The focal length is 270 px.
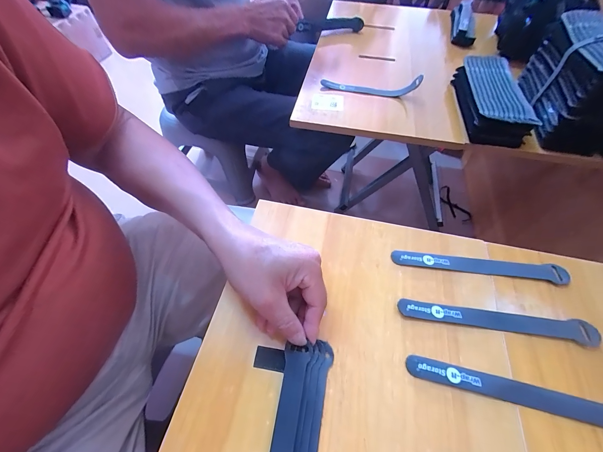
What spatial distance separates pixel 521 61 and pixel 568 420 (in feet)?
2.438

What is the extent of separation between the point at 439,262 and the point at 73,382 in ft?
1.365

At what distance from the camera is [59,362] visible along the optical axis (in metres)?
0.256

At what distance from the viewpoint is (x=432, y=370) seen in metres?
0.253

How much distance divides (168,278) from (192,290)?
0.037 meters

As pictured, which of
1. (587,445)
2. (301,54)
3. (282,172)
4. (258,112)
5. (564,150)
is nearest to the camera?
(587,445)

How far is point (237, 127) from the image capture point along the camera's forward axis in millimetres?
719

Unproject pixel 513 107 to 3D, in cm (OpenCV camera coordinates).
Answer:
(34.8, -19.5, 43.6)

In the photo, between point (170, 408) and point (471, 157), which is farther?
point (471, 157)

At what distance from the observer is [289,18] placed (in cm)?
57.8

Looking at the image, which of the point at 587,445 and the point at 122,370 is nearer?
the point at 587,445

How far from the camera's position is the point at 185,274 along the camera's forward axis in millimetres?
382

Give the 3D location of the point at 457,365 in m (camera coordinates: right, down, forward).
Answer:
(0.151, 0.135, 0.257)

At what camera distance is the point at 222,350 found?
25.7cm

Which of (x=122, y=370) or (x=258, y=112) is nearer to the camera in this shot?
(x=122, y=370)

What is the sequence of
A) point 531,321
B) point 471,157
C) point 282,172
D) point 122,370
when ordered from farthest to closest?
1. point 471,157
2. point 282,172
3. point 122,370
4. point 531,321

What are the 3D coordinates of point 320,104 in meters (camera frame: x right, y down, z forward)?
(0.035, -0.231, 0.501)

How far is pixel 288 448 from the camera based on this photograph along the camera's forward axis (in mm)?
218

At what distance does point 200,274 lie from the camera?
38.6cm

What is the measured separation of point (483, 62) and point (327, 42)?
391 millimetres

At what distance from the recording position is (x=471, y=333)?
0.276 m

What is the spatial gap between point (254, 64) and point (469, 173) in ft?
3.152

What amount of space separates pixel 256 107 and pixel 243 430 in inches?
25.78
